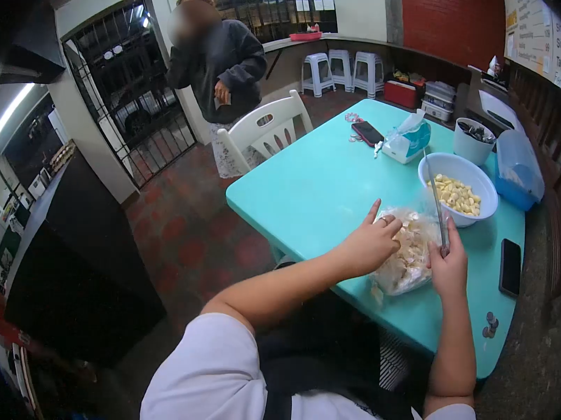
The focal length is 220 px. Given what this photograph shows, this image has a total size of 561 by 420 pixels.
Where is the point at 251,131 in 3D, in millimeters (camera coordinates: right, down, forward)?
(-119, -312, 816)

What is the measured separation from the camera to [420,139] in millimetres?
596

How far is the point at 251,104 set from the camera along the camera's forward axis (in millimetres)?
956

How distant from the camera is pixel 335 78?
2.626 m

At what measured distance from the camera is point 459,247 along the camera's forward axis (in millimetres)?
250

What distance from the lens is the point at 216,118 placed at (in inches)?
39.64

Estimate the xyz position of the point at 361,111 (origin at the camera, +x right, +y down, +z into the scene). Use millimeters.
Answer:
(364, -459, 867)

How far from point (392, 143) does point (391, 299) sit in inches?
19.65

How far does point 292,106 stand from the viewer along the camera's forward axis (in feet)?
2.898

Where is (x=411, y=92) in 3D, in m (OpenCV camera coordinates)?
(1.513, -1.414, 1.908)

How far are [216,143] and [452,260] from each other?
3.976 ft

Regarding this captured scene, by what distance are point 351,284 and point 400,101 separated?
268.0cm

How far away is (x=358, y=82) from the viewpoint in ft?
8.316

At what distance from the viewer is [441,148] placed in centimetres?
61.9

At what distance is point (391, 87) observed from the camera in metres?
2.071
